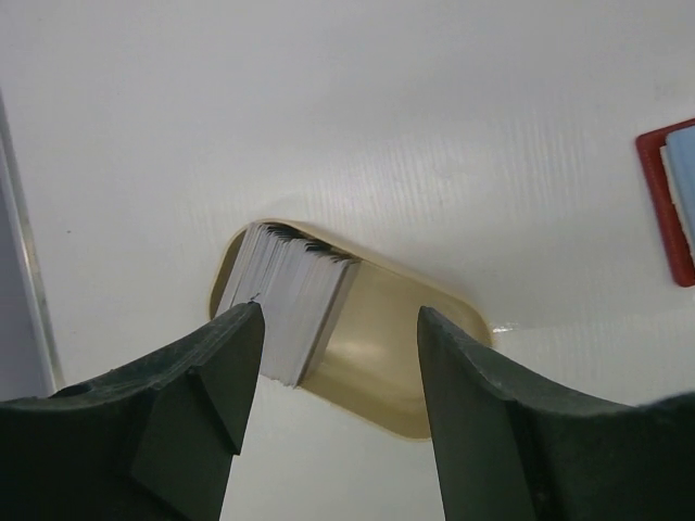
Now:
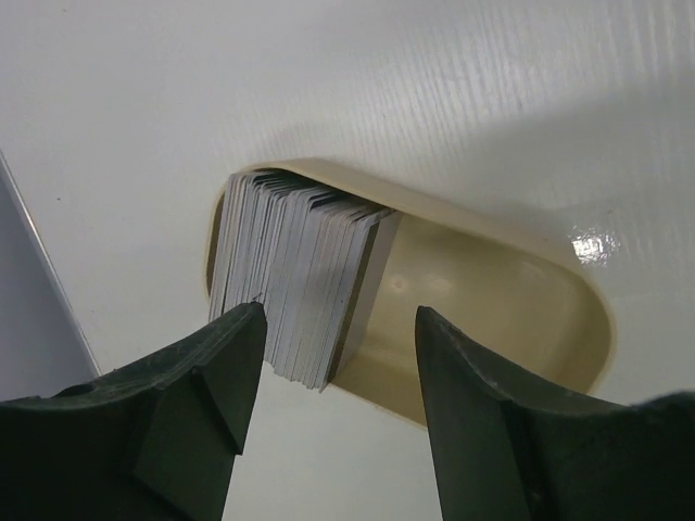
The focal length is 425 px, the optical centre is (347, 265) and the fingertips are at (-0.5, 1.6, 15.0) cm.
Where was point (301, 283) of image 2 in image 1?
[290, 305]
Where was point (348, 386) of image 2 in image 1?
[311, 389]
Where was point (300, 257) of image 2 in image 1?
[292, 285]
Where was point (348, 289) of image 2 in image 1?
[324, 310]
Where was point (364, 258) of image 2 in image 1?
[335, 292]
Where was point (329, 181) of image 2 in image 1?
[317, 235]
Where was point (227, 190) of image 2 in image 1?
[246, 233]
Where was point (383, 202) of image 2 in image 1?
[352, 253]
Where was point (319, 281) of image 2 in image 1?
[304, 303]
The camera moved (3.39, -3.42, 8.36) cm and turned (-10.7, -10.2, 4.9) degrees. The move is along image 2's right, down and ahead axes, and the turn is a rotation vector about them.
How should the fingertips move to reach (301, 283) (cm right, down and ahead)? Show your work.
In image 1: (290, 305)
Lens distortion: small
Corrected for the turn = (290, 305) rotated by (10.7, 10.2, -4.9) degrees = (366, 227)
Disparity in x = 366 - 301 = 65 px
Pixels from centre = 366 - 347 = 19 px
Depth = (focal length * move right - pixels from centre * move ahead) / disparity = (425 * 3.39 - 19 * 8.36) / 65 = (1440.75 - 158.84) / 65 = 1281.91 / 65 = 19.7 cm
Right of the camera = (x - centre x) * depth / focal length = (301 - 347) * 19.7 / 425 = -2.1 cm
Down from the camera = (y - centre y) * depth / focal length = (283 - 265) * 19.7 / 425 = 0.8 cm
Offset = (right, down, depth) - fingertips = (-2.1, 0.8, 19.7) - (-0.5, 1.6, 15.0) = (-1.6, -0.8, 4.7) cm
Between the fingers? no
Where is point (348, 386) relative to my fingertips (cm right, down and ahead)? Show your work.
In image 1: (311, 389)
Lens distortion: small
Corrected for the turn = (311, 389) rotated by (10.7, 10.2, -4.9) degrees = (394, 306)
Disparity in y = 306 - 386 = -80 px
Pixels from centre = 306 - 265 = 41 px
Depth = (focal length * move down - pixels from centre * move ahead) / disparity = (425 * (-3.42) - 41 * 8.36) / (-80) = (-1453.5 - 342.76) / (-80) = -1796.26 / (-80) = 22.5 cm
Right of the camera = (x - centre x) * depth / focal length = (348 - 347) * 22.5 / 425 = 0.1 cm
Down from the camera = (y - centre y) * depth / focal length = (386 - 265) * 22.5 / 425 = 6.4 cm
Offset = (right, down, depth) - fingertips = (0.1, 6.4, 22.5) - (-0.5, 1.6, 15.0) = (0.6, 4.8, 7.5) cm
Between the fingers? no
